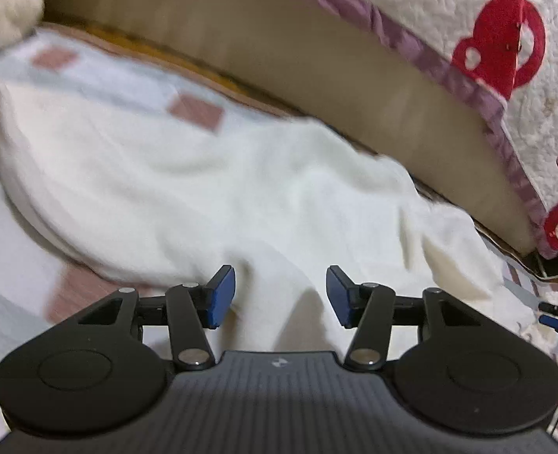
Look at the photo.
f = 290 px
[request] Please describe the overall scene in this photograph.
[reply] A rumpled, off-white piece of fabric lies across a surface with a pattern of pale and brownish patches. Behind it is a large beige form, with purple-edged material bearing a red design at the upper right. A black gripper with two blue-padded fingers extends into view from the bottom.
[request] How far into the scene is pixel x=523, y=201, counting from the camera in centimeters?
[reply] 52.0 cm
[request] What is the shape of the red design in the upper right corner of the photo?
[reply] The red design has a curved, looping shape with rounded outlines.
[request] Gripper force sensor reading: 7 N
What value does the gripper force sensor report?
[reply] 7 N
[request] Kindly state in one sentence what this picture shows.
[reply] The picture shows a black gripper with blue finger pads positioned at a crumpled, cream-coloured cloth.
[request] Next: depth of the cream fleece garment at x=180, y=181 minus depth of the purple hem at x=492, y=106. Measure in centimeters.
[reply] -9.2 cm
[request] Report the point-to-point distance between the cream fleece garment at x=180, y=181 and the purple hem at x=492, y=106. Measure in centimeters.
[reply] 48.1 cm
